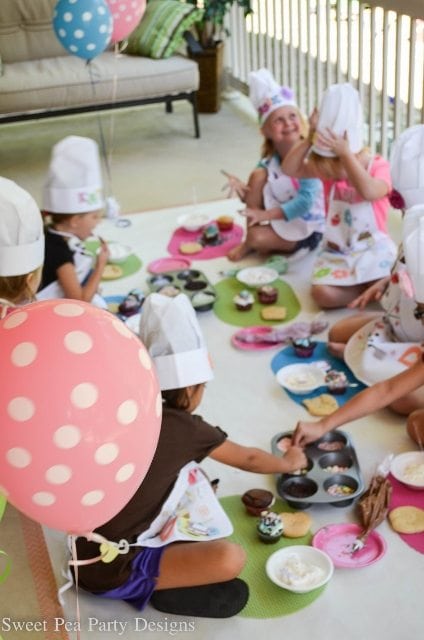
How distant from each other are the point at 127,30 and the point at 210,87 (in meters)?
1.92

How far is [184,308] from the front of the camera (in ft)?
7.00

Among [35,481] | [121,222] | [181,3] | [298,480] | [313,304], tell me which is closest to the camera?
[35,481]

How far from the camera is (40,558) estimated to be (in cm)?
238

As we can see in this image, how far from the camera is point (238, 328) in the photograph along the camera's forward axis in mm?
3428

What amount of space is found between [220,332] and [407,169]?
0.98 metres

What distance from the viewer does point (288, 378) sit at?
9.89ft

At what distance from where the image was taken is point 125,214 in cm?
463

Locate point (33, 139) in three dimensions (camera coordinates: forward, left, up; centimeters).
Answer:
(602, 122, 124)

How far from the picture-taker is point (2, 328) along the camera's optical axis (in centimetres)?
145

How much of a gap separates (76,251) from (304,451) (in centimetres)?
119

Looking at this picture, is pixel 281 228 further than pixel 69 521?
Yes

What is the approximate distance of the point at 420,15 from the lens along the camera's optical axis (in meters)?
3.82

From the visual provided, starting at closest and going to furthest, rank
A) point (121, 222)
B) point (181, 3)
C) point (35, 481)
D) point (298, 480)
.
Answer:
point (35, 481)
point (298, 480)
point (121, 222)
point (181, 3)

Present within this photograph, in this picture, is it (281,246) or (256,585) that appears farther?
(281,246)

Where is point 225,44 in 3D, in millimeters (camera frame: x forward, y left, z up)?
(6453, -99, 2023)

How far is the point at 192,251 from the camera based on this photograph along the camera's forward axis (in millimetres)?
4082

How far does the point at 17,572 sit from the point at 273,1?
4.39 m

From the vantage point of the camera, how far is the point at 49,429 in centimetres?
140

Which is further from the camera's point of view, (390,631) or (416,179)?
(416,179)

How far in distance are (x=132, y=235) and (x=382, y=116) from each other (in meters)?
1.39

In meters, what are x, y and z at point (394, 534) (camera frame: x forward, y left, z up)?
(2.33, -0.48, -0.57)

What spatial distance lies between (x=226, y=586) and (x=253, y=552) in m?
0.16
